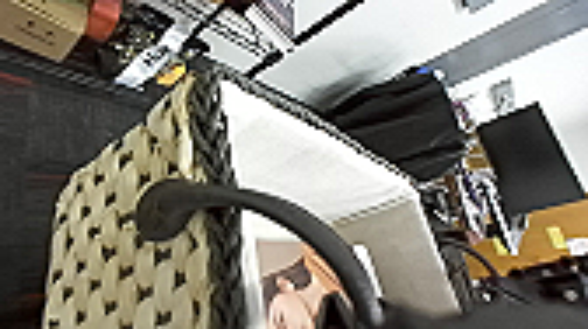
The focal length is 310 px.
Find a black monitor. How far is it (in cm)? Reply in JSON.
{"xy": [537, 176], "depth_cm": 171.1}
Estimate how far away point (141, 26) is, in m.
0.748
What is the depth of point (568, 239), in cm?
379.9
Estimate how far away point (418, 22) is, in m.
1.463
